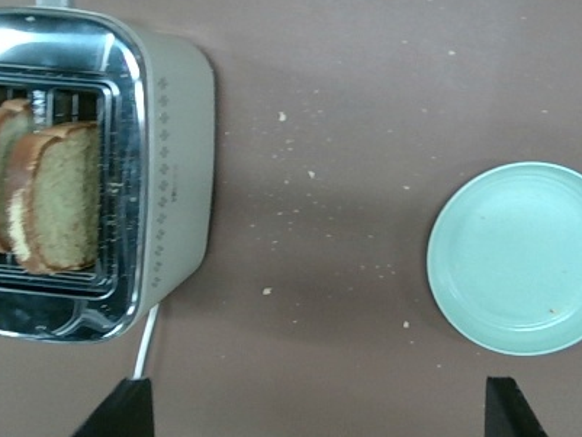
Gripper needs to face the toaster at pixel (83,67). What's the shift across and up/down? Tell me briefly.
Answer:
It needs 7.2 in to the left and 4.7 in up.
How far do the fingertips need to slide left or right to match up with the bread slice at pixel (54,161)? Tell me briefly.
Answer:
7.8 in to the left, more or less.
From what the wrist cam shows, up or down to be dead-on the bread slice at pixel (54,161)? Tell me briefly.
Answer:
Needs to go up.
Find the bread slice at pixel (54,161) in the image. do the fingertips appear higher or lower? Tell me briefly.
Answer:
The fingertips are lower in the image.
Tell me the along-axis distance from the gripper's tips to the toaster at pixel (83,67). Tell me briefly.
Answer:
9.5 in or so.
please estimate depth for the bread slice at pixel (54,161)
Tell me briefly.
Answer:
15.1 in.
